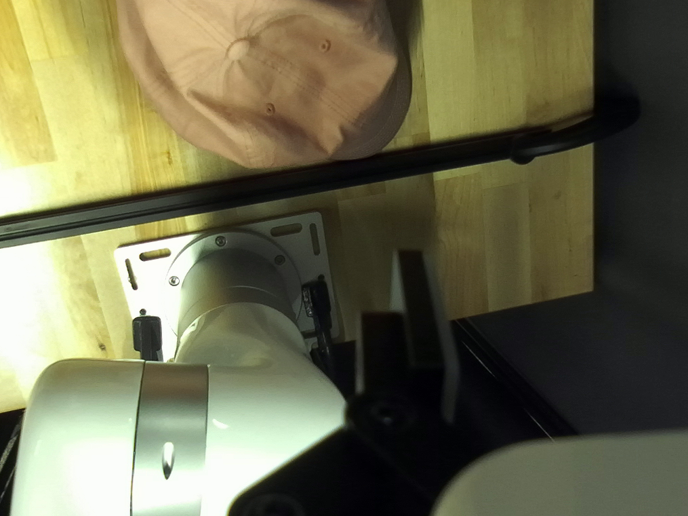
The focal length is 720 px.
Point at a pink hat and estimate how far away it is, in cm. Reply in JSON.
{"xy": [259, 43], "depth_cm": 45.7}
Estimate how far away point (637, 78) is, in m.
0.613
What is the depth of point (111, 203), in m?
0.626
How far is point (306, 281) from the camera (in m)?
0.675
